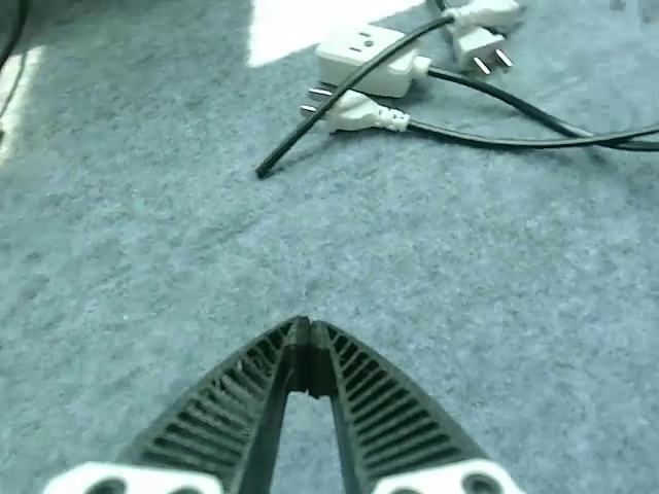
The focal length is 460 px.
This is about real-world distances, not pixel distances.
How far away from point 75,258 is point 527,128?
21.3cm

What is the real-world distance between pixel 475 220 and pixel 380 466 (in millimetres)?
138

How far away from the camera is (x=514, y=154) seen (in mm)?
214

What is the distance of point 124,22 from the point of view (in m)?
0.283

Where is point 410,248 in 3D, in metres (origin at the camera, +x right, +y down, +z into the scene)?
(0.029, 0.000, 0.195)

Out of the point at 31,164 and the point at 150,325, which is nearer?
the point at 150,325

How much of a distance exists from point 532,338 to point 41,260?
0.675 feet

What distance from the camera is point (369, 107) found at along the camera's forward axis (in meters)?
0.223

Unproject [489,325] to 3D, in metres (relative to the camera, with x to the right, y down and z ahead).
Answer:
(0.056, 0.030, 0.177)

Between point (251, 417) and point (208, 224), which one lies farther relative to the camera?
point (208, 224)

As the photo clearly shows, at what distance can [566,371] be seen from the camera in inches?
6.58

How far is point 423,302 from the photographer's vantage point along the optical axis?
18.4cm

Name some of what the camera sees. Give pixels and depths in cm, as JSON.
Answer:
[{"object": "loose plug", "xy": [355, 112], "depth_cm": 22.2}]

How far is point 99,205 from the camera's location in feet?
0.706

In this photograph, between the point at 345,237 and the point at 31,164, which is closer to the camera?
the point at 345,237

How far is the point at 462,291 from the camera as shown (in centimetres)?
18.4

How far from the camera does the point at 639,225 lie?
19.2 cm

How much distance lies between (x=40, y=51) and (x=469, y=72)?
0.248 metres
